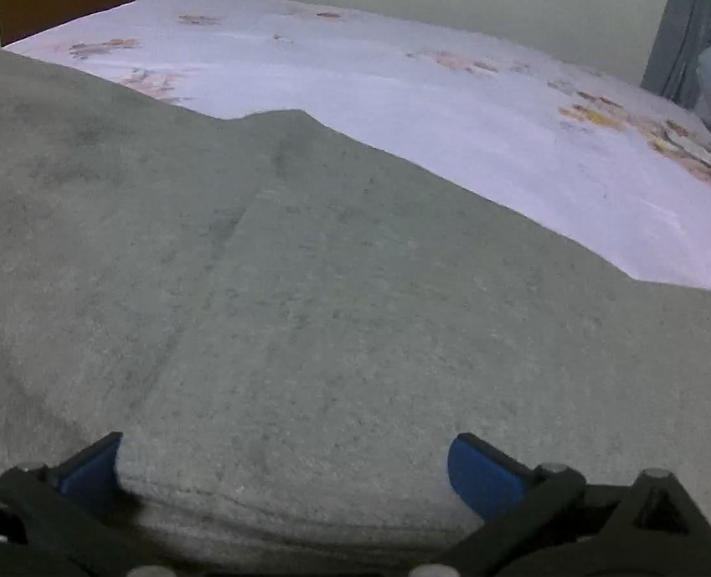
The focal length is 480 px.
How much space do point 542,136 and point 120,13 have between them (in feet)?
2.67

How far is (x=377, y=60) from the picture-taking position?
574 millimetres

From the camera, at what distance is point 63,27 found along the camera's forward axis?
657 millimetres

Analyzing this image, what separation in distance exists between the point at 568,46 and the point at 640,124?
102.9 centimetres

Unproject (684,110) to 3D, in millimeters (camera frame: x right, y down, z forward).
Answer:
(927, -510, 1044)

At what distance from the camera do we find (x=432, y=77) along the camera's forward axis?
547 mm

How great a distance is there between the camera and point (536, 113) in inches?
19.88

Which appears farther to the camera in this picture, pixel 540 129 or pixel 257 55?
pixel 257 55

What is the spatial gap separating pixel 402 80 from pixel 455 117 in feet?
0.37

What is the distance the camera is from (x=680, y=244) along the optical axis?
0.33m

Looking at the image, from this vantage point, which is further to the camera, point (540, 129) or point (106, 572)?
point (540, 129)

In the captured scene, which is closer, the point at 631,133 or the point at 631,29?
the point at 631,133

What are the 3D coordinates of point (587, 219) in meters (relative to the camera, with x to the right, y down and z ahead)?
(0.167, -0.052, 0.315)

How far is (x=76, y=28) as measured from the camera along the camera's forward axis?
0.65 meters

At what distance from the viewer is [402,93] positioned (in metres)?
0.46

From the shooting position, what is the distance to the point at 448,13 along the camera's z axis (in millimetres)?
1453

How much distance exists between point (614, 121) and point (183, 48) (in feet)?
1.99
